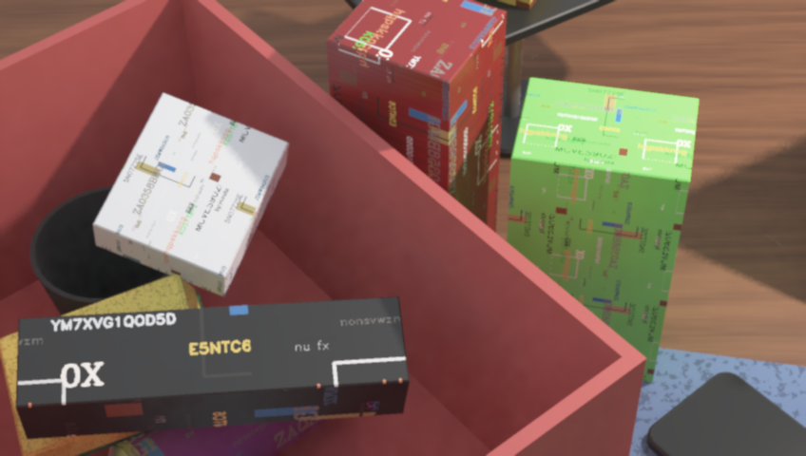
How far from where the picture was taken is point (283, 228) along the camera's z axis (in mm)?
902

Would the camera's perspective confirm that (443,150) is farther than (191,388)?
Yes

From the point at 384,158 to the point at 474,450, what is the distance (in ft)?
0.611

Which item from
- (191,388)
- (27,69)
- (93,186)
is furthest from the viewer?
(93,186)

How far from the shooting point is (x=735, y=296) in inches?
35.35

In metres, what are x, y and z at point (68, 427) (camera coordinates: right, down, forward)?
(-0.165, 0.098, 0.704)

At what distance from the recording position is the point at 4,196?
2.790 ft

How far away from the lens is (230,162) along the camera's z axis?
76.7cm

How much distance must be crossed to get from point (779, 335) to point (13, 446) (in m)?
0.462

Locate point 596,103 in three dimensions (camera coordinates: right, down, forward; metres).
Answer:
(0.104, -0.067, 0.769)

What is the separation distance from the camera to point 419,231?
2.467ft

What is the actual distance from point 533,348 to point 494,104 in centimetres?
15.5

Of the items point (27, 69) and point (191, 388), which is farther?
point (27, 69)

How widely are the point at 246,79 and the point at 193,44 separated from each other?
2.31 inches

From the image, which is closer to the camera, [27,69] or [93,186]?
[27,69]

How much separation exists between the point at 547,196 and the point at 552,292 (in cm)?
9.2

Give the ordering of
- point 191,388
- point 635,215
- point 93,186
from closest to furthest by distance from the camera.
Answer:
1. point 191,388
2. point 635,215
3. point 93,186

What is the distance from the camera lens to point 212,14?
2.718ft

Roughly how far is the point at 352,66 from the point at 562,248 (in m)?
0.152

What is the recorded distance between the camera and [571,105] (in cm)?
76.8

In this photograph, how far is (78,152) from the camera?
870mm

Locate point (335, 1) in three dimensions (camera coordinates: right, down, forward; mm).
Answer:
(-53, -176, 1109)

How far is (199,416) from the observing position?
0.711m
